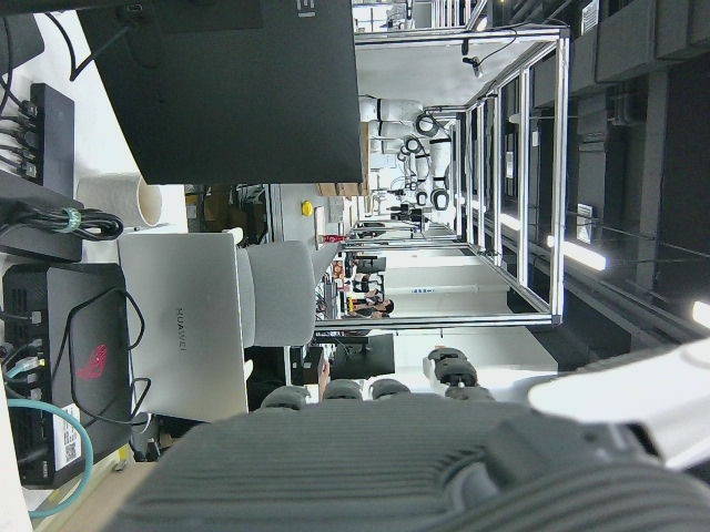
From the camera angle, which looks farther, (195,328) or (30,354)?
(195,328)

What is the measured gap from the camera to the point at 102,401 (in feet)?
2.356

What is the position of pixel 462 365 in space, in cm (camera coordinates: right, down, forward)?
(3.6, 3.3, 17.7)

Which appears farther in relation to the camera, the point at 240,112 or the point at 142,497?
the point at 240,112

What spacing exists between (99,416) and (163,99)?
1.422 feet

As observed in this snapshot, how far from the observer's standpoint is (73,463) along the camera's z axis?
0.621 m

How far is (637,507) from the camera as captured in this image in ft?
0.209

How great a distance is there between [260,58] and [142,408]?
1.910 feet

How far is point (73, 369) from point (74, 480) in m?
0.140

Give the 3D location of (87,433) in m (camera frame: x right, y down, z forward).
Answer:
(-0.324, 0.198, 0.617)

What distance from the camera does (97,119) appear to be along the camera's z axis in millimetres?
770

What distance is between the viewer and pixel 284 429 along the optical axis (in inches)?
3.70

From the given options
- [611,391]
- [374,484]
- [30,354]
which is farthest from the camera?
[30,354]

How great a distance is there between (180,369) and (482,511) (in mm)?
824

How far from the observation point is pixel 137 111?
66.7cm

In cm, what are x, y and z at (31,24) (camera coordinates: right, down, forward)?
(-39.0, -29.4, 61.3)

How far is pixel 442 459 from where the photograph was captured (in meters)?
0.083

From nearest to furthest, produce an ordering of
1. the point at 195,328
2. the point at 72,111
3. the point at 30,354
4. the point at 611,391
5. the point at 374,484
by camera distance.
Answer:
the point at 374,484, the point at 611,391, the point at 30,354, the point at 72,111, the point at 195,328

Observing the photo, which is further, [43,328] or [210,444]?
[43,328]

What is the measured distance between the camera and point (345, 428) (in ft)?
0.305

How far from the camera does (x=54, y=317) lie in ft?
2.036

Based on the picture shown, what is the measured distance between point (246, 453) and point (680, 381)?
7.33 inches

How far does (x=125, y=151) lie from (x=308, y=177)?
1.174 ft
